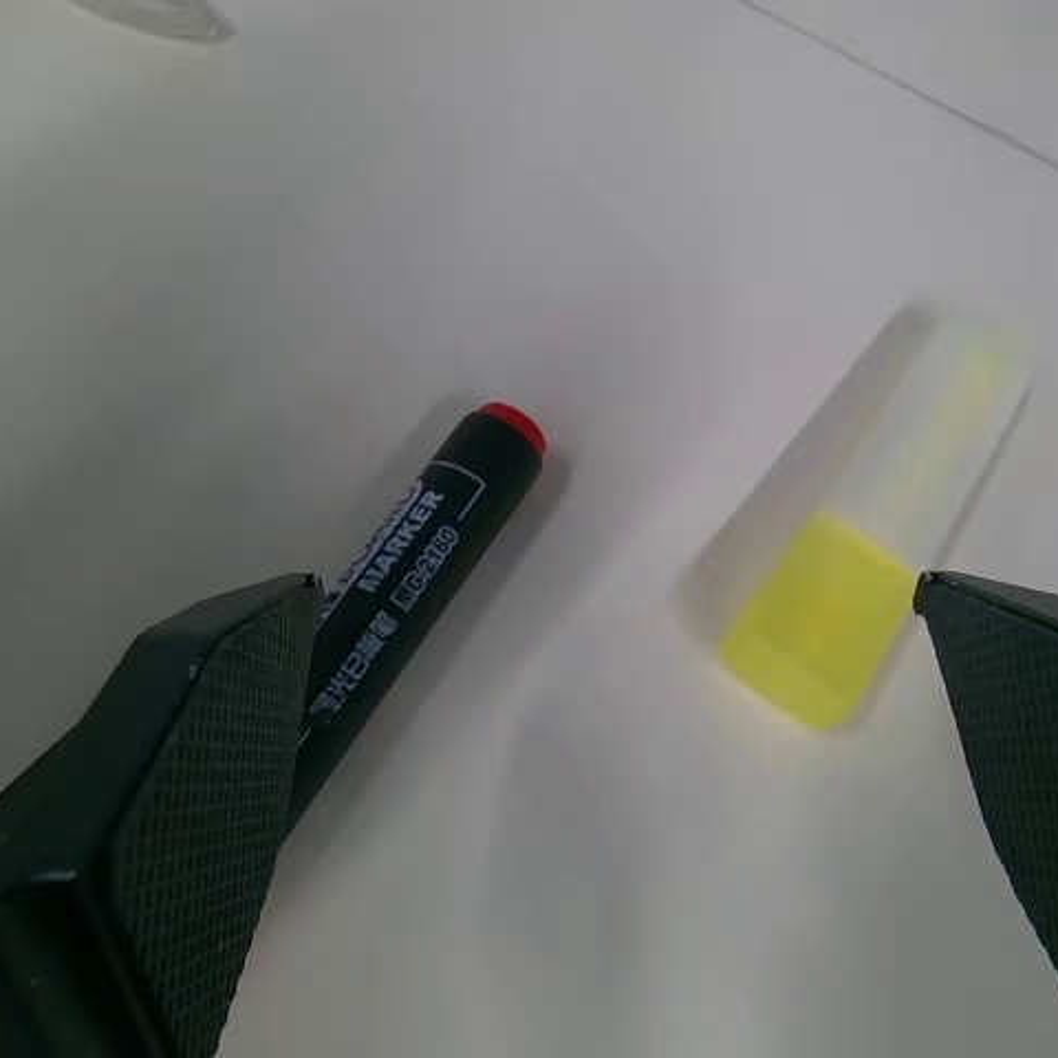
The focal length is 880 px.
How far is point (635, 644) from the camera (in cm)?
16.7
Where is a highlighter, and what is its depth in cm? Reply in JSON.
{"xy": [856, 563], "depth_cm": 18.0}
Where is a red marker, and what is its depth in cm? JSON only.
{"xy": [395, 585], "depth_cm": 14.4}
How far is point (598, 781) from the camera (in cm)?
15.3
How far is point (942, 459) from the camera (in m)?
0.199
